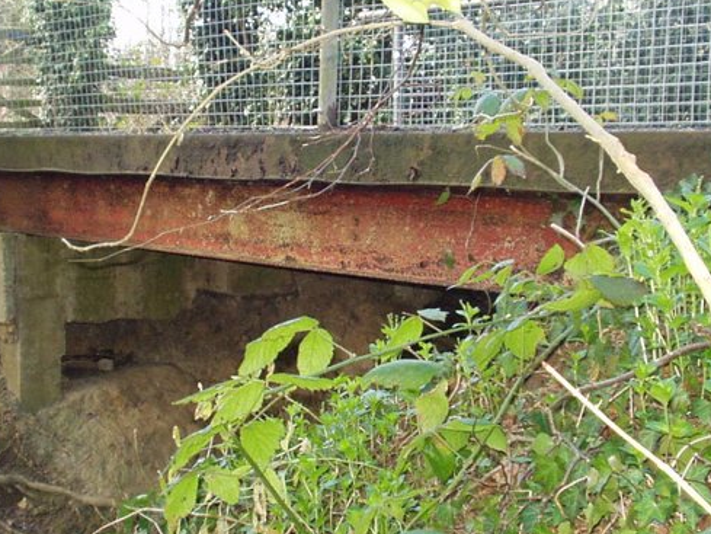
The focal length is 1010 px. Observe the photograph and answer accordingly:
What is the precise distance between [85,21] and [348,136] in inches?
120

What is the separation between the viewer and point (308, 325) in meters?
2.04

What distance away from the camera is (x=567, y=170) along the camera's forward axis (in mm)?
4123

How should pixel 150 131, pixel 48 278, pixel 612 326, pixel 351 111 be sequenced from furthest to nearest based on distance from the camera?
pixel 48 278
pixel 150 131
pixel 351 111
pixel 612 326

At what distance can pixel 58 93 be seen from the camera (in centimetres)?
701

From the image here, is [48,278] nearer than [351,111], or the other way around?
[351,111]

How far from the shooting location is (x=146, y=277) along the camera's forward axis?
8617 mm

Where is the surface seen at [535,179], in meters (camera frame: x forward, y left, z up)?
(4.22, -0.75, 0.36)

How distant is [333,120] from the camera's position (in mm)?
5089

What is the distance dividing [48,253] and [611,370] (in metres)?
5.86

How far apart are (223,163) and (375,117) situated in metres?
0.95

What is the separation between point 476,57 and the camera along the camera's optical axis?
16.3ft

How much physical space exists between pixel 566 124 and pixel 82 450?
5.01 m

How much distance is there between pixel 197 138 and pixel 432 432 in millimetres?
3285

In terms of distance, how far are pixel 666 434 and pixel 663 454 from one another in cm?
5

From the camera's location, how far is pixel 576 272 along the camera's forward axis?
8.13 feet

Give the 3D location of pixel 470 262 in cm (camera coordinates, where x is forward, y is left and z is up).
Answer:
(469, -53, 2)

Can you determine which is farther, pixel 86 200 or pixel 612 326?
pixel 86 200

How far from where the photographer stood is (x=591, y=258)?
2524mm

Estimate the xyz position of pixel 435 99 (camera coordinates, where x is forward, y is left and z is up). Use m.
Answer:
(5.09, -0.40, 0.84)

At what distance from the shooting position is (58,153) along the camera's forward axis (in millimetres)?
6511

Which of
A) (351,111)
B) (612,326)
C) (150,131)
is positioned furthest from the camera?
(150,131)

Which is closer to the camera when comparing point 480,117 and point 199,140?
point 480,117
